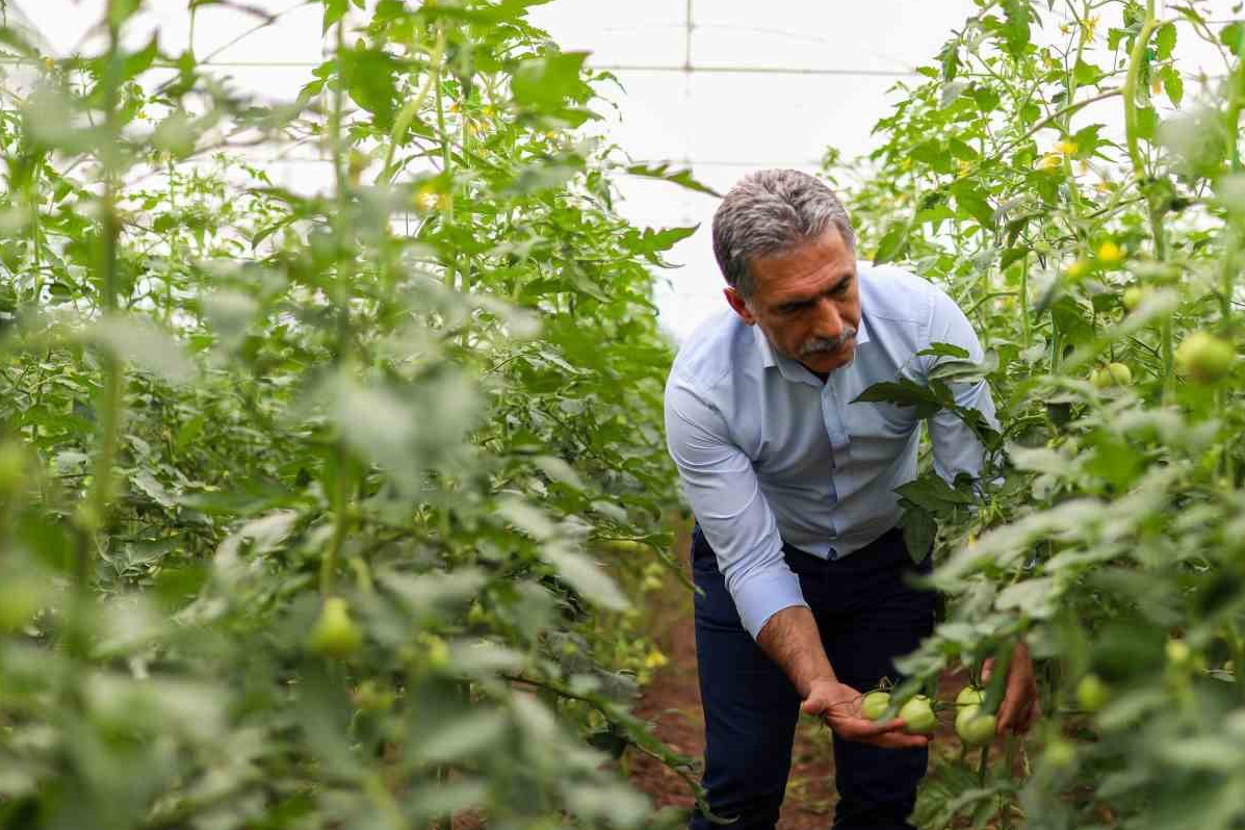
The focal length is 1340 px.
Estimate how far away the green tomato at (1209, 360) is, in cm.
112.5
